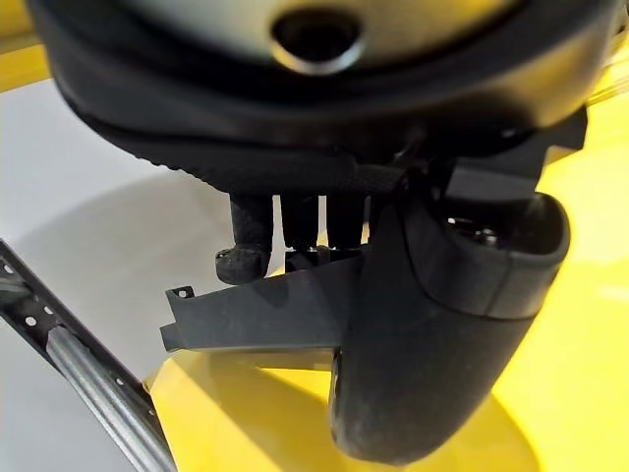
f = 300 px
(1) For this image, is point column 275, row 169 less than 5 centimetres away from the camera?
Solution: No.
(2) Which one's further back, point column 378, row 95 or point column 365, row 259?
Solution: Point column 365, row 259.
(3) Does the gap between the lens and point column 247, row 147 exceed 4.5 centimetres?
Solution: Yes.
(4) what is distance of point column 459, row 119 to the camera
I need it in cm.
Solution: 5.6 centimetres.
(5) Point column 45, row 49 and point column 194, row 404: which of them is farther from the lens?
Solution: Point column 194, row 404.
